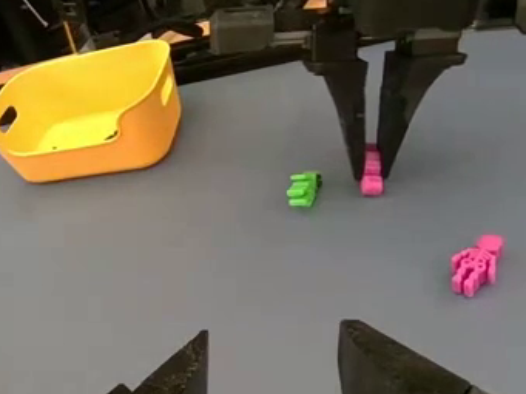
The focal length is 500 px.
What is the current distance between the fingertips and the green toy at 306,181, in millimetres? -> approx 210 mm
